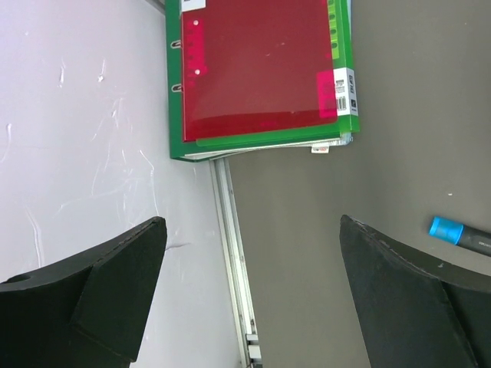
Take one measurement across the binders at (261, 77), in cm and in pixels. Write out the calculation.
True size ≈ 30.6 cm
Edges: (168, 81), (353, 74)
Apparent size = √((353 - 168)² + (81 - 74)²) = 185 px
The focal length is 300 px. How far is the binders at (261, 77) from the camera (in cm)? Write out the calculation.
Distance from the camera = focal length × true size / apparent size = 300 × 30.6 / 185 = 49.6 cm
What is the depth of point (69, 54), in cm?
38.5
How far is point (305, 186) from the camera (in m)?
0.47
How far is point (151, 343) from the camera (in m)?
0.41
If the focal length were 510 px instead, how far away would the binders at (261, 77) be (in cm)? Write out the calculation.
Distance from the camera = focal length × true size / apparent size = 510 × 30.6 / 185 = 84.4 cm
